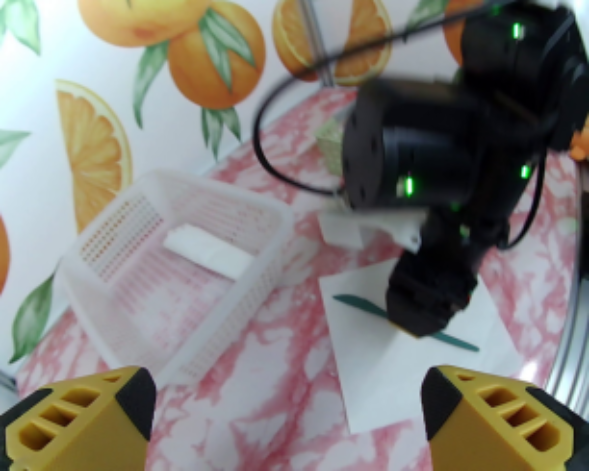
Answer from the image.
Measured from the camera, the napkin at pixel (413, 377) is 278 millimetres away.
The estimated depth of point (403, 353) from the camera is 299 millimetres.
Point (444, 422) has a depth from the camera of 73 millimetres.
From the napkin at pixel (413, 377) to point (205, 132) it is 615 millimetres.
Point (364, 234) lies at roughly 248 millimetres from the camera.
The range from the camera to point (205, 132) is 648 millimetres.
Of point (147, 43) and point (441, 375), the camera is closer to point (441, 375).
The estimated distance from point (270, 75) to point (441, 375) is 783 millimetres.
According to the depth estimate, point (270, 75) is 712 millimetres from the camera.
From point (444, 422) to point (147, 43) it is 660 millimetres.
